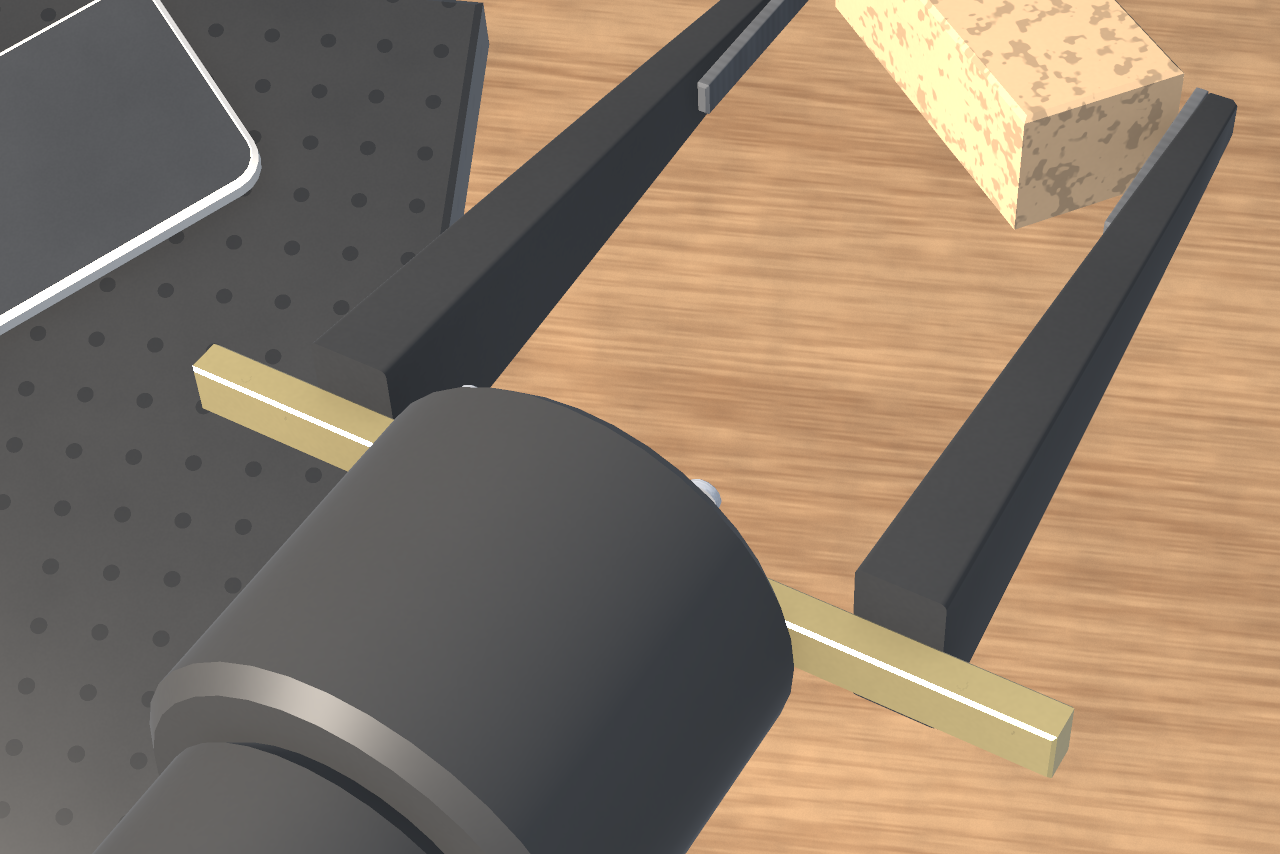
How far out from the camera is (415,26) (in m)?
0.726

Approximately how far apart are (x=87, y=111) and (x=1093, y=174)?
1.314 ft

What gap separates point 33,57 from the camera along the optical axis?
0.715 metres

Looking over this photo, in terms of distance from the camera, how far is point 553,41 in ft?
5.865

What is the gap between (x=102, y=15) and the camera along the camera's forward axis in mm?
719

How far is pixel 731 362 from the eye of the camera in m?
1.699

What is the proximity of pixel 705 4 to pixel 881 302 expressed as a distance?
0.265m

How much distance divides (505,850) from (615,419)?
141.3 cm

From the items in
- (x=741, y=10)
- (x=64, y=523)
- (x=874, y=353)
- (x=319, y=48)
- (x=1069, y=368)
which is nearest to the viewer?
(x=1069, y=368)

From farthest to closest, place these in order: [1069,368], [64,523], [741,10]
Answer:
1. [64,523]
2. [741,10]
3. [1069,368]

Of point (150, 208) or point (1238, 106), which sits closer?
point (150, 208)

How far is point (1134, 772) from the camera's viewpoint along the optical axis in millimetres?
1597

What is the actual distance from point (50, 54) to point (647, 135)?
0.380m

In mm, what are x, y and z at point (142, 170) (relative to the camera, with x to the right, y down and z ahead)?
(-141, -73, 702)

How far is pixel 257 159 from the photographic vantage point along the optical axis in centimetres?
70.4

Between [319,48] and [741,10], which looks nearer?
[741,10]

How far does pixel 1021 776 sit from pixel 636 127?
1.273 meters

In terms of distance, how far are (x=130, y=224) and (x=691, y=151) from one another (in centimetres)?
108.4

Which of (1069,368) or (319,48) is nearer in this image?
(1069,368)

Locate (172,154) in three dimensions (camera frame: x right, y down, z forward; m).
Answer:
(-0.133, -0.078, 0.703)

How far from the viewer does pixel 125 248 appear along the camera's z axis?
27.33 inches

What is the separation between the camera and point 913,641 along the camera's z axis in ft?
1.021

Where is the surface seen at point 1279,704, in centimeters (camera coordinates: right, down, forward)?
(41.7, 18.1, 161.1)
